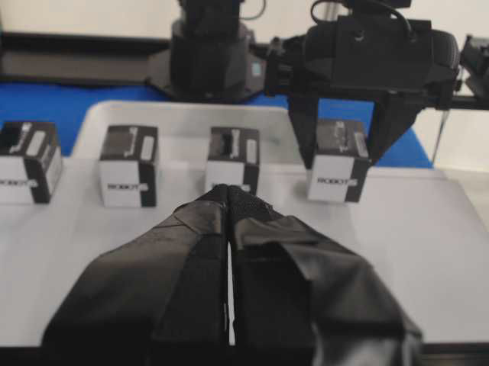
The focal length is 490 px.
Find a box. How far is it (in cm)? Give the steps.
Position in the image: (31, 160)
Edge pixels: (31, 121), (31, 203)
Span in the image = 203 - 121 = 82 px
Actual span ≈ 7.4 cm
Distance = focal length * actual span / span in the image = 490 * 7.4 / 82 = 44.2 cm
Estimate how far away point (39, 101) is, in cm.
68.6
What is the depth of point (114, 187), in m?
0.421
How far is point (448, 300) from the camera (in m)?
0.380
